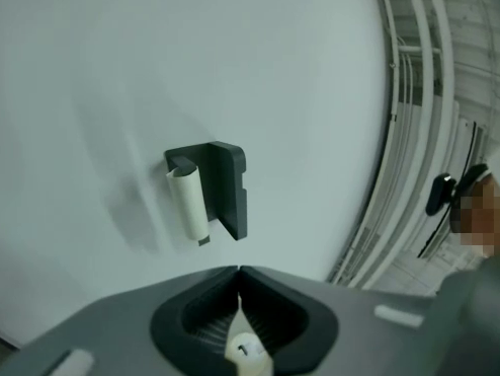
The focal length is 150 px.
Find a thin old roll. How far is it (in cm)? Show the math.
Position in the image: (189, 202)
Endpoints: (176, 205), (202, 198)
Span in the image = √((202 − 176)² + (205 − 198)²) = 27 px
Real span ≈ 3.5 cm
Depth = focal length × real span ÷ span in the image = 150 × 3.5 ÷ 27 = 19.4 cm
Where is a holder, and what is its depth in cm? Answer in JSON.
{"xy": [226, 189], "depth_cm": 25.0}
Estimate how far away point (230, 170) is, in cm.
21.7
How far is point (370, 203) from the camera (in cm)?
68.9
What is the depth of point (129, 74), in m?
0.165
